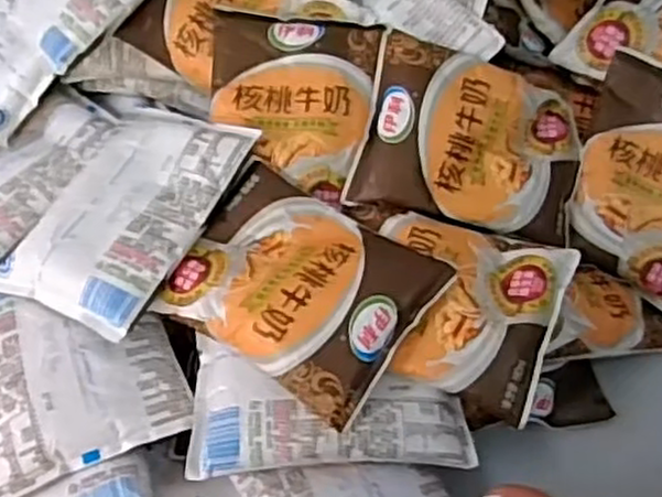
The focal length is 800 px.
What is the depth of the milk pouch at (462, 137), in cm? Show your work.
Endpoints: (371, 115), (579, 156)
Actual span: about 11.6 cm
Span in the image = sqrt((579 - 371)^2 + (156 - 115)^2) = 212 px
Distance from the camera = focal length * actual span / span in the image = 800 * 11.6 / 212 = 43.8 cm
